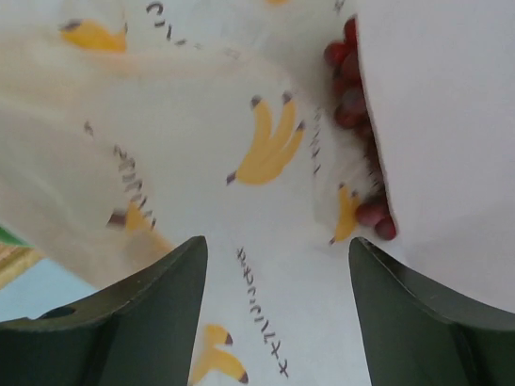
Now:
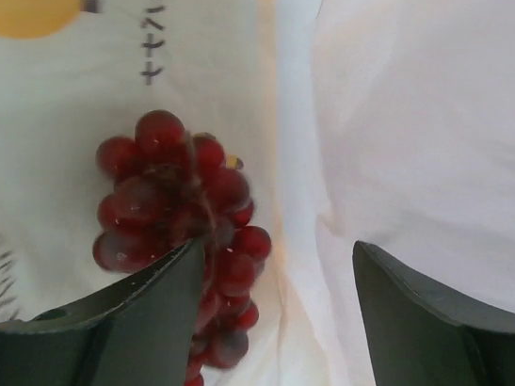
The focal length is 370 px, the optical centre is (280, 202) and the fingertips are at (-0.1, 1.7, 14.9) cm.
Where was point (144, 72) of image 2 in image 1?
[335, 6]
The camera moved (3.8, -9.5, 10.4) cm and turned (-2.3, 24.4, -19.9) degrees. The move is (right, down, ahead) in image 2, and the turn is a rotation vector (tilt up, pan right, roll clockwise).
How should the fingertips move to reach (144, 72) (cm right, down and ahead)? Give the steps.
Same point in image 1: (335, 6)
Lens distortion: small
Corrected for the turn = (335, 6) rotated by (2.3, -24.4, 19.9) degrees = (246, -8)
Shift in x = 246 - 144 = 102 px
Pixels from centre = 246 - 280 = -34 px
Depth = (focal length × move right - pixels from centre × move ahead) / shift = (370 × 3.8 - (-34) × 10.4) / 102 = (1406 - (-353.6)) / 102 = 1759.6 / 102 = 17.3 cm
Right of the camera = (x - centre x) × depth / focal length = (144 - 280) × 17.3 / 370 = -6.4 cm
Down from the camera = (y - centre y) × depth / focal length = (72 - 202) × 17.3 / 370 = -6.1 cm
From the fingertips = (right, down, depth) - fingertips = (-6.4, -6.1, 17.3) - (-0.1, 1.7, 14.9) = (-6.3, -7.8, 2.4) cm
Is that point where the fingertips would close? no
